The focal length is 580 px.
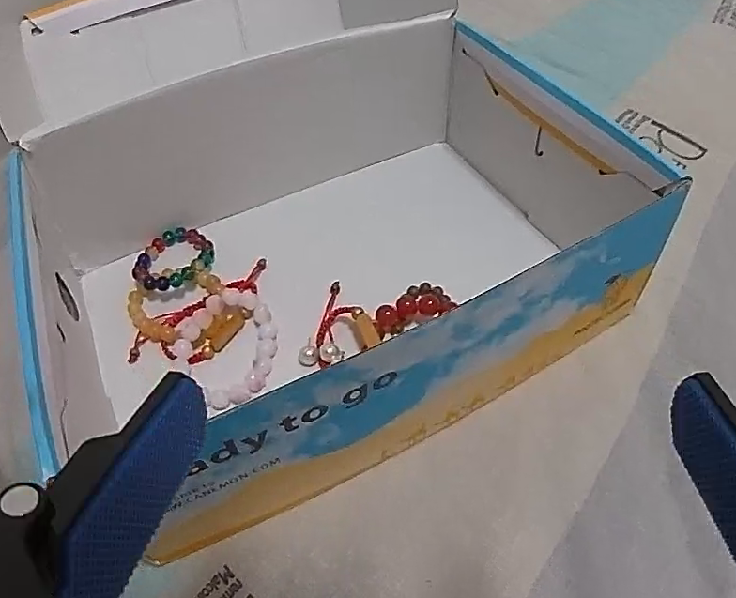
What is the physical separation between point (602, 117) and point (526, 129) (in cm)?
7.5

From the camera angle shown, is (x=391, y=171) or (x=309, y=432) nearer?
(x=309, y=432)

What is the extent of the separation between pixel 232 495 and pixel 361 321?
0.445 ft

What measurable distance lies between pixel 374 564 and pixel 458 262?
8.44 inches

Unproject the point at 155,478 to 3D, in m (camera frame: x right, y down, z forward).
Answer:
(-0.037, 0.031, 0.092)

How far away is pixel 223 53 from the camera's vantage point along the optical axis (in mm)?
549

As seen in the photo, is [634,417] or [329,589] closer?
[329,589]

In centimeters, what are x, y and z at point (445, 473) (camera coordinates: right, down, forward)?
(4.0, 9.7, 30.7)

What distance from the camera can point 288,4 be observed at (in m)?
0.559

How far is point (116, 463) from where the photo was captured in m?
0.082

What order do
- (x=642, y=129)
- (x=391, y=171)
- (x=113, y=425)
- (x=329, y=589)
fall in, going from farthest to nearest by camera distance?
(x=642, y=129) > (x=391, y=171) > (x=113, y=425) > (x=329, y=589)

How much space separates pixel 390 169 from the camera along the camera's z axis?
46.6 centimetres

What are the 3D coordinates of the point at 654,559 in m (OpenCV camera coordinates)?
(0.150, 0.149, 0.268)

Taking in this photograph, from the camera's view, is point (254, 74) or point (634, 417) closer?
point (634, 417)

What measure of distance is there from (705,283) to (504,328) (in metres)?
0.229

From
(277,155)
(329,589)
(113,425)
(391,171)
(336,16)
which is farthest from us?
(336,16)

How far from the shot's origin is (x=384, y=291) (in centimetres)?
38.5

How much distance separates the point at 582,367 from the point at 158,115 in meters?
0.317

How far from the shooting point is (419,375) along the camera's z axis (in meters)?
0.257

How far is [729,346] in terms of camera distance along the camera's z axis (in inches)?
13.85

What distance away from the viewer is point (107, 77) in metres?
0.506

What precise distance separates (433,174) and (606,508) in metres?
0.291

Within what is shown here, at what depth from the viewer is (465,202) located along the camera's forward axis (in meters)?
0.439
